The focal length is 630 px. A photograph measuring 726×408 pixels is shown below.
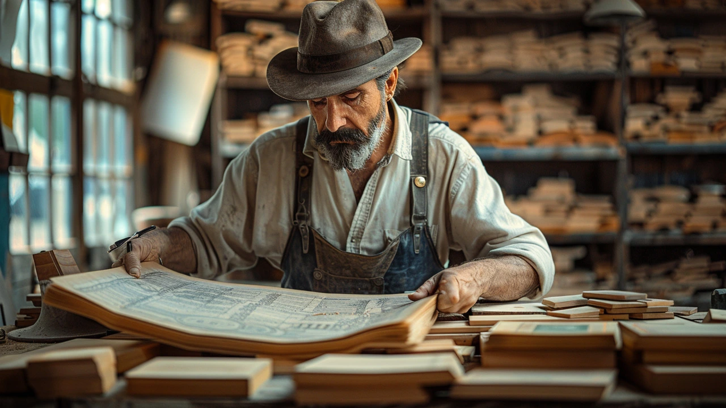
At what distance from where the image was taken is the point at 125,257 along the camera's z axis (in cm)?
165

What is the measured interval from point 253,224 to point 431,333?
1.11m

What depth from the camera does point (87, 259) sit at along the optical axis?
14.4 feet

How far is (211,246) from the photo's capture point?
2240 millimetres

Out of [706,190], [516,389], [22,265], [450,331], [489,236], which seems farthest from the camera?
[706,190]

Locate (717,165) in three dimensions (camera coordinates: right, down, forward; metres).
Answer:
(2.96, -0.32, 5.24)

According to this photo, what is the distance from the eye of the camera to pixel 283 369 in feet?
3.83

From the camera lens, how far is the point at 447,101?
16.8ft

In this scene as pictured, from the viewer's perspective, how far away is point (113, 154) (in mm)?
4898

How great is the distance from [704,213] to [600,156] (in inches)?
37.8

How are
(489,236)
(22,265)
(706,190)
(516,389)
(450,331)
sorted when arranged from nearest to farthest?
(516,389), (450,331), (489,236), (22,265), (706,190)

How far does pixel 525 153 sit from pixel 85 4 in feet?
11.0

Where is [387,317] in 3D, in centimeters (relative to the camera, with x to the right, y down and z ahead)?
(5, 23, 130)

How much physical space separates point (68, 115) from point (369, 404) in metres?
3.92

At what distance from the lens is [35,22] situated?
375 cm

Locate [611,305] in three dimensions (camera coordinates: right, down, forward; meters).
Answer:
(0.59, 0.24, 1.49)

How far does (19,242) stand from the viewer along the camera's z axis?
3.66 meters

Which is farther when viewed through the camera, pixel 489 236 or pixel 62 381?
pixel 489 236

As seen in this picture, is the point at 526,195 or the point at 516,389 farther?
the point at 526,195

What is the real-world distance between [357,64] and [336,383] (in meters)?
1.21

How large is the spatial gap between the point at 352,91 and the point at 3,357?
122cm

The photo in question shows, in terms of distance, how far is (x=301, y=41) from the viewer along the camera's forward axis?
2.04m
